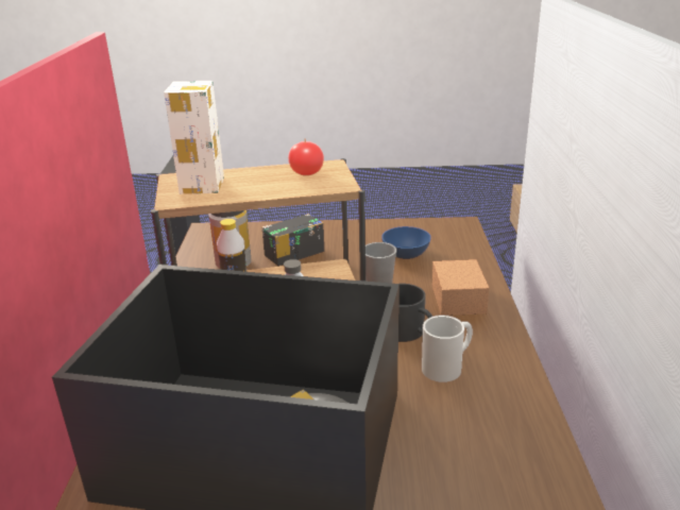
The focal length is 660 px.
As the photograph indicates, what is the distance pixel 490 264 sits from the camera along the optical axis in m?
1.536

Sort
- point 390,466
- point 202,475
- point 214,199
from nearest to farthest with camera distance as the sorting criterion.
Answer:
point 202,475 → point 390,466 → point 214,199

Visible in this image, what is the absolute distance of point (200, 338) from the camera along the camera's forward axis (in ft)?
3.785

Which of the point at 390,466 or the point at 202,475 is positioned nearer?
the point at 202,475

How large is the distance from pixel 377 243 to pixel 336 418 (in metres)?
0.668

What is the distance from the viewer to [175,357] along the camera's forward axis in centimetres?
117.6

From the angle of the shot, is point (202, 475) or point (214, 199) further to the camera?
point (214, 199)

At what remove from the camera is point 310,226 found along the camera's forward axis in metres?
1.565

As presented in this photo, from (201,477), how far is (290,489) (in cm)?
12.2

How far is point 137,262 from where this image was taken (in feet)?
5.791

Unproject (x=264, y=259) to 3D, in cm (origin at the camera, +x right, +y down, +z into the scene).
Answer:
(-18.0, 1.1, 158.9)

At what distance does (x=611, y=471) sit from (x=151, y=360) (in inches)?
32.65

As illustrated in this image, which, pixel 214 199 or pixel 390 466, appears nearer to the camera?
pixel 390 466

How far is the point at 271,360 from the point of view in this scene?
1144 millimetres

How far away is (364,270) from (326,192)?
0.186m

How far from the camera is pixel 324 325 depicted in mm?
1086

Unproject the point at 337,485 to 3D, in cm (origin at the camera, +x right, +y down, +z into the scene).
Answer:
(-0.3, 29.1, 83.8)

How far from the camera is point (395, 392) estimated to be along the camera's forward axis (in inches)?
43.39

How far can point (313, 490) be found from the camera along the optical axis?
852mm

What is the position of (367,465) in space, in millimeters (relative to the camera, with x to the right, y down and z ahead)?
(34, 264, 827)

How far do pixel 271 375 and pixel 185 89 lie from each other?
20.89 inches

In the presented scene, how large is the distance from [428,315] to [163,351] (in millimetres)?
476

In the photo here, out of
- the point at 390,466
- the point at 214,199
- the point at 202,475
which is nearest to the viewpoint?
the point at 202,475
